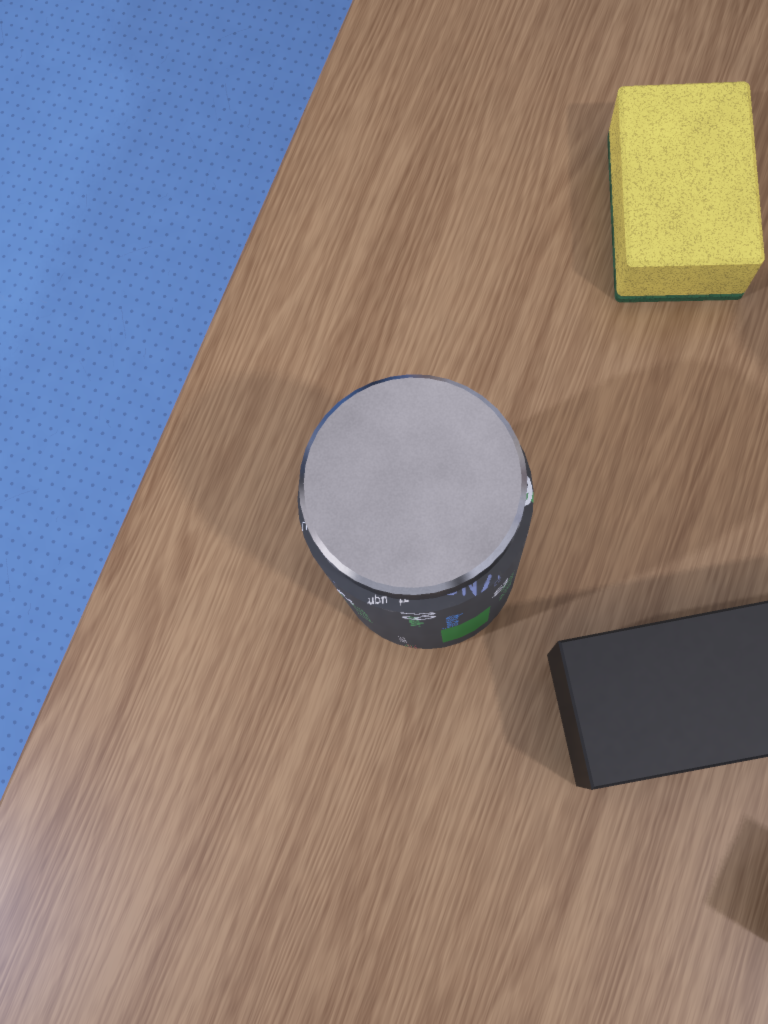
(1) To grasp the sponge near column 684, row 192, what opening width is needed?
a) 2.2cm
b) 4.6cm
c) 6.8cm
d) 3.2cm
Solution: c)
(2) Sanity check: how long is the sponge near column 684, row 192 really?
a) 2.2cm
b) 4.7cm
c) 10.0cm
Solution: c)
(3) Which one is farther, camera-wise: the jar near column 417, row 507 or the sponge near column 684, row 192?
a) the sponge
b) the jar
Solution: a)
